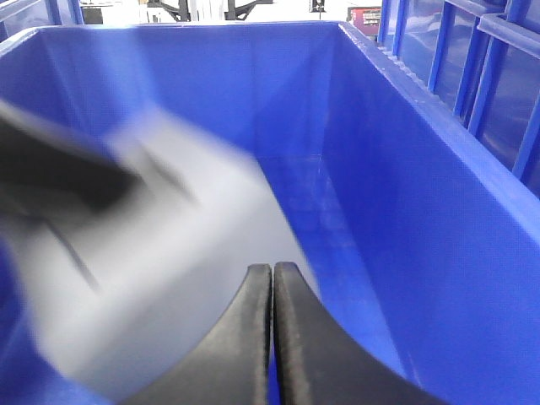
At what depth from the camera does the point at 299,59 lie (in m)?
0.478

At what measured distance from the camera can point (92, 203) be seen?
6.96 inches

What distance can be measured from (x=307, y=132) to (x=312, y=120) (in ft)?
0.055

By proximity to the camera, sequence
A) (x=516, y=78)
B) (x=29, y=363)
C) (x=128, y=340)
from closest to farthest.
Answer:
(x=128, y=340), (x=29, y=363), (x=516, y=78)

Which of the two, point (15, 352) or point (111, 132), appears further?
point (111, 132)

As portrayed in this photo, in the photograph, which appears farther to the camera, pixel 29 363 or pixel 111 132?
pixel 111 132

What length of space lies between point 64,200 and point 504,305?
0.190m

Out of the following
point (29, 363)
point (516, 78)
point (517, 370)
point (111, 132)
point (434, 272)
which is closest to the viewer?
point (517, 370)

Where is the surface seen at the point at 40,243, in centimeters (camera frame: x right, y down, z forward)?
(-8.9, 2.1, 16.4)

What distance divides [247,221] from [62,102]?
42.1 centimetres

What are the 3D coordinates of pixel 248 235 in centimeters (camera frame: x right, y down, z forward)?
(-0.7, 1.7, 15.1)

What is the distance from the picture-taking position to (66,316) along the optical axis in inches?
5.25

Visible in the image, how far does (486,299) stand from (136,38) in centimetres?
42.0

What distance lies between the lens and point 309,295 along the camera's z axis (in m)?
0.095

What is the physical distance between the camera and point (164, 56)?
46.8 cm

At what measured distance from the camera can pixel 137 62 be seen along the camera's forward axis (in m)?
0.470

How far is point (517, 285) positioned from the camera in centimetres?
17.1

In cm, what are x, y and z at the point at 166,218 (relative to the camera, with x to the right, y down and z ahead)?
(-3.8, 1.1, 15.7)

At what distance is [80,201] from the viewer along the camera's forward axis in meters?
0.174

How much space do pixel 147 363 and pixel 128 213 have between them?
5.8 centimetres

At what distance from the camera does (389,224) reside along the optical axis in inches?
12.33

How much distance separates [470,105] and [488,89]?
6.8cm
